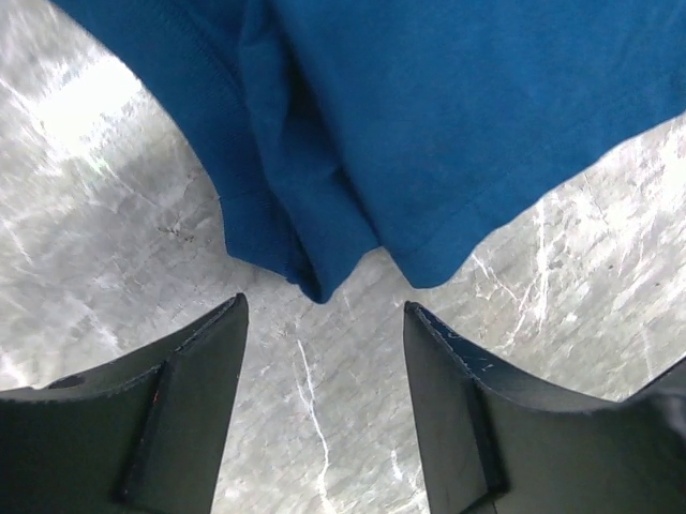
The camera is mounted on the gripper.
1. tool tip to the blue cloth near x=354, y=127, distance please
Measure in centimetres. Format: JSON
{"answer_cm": 6.2}
